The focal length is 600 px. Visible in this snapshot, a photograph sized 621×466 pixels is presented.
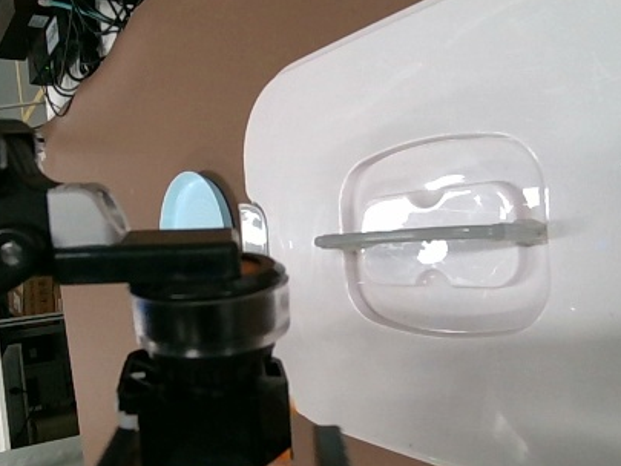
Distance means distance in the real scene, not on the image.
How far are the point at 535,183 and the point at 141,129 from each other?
30.12 inches

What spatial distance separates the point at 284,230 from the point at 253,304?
27.6cm

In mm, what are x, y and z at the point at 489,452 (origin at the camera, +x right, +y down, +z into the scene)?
(86, 106, 290)

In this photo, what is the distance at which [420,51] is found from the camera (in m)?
0.301

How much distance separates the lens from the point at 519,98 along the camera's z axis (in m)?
0.264

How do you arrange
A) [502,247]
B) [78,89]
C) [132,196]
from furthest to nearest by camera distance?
[78,89]
[132,196]
[502,247]

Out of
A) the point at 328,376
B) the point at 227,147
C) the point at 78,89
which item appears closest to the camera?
the point at 328,376

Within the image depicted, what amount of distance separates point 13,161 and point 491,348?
0.226m

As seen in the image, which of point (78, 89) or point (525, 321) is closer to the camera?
point (525, 321)

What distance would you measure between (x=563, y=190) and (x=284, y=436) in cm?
17.5

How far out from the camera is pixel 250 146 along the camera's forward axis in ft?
1.372

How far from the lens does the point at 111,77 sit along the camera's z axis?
101.1 centimetres

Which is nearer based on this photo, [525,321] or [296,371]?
[525,321]

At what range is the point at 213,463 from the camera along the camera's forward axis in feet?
0.407

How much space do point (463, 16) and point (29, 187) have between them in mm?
219

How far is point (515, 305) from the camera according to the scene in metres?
0.273

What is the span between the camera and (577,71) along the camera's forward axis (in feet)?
0.797

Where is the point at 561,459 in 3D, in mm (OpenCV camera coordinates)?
(108, 98, 262)

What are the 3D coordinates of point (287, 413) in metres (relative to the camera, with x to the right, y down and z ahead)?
(-0.005, 0.040, 0.131)

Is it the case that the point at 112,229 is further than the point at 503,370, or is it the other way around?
the point at 503,370

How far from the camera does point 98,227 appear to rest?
13.6cm

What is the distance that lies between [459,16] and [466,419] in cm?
19.5

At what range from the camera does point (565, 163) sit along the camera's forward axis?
0.821 feet
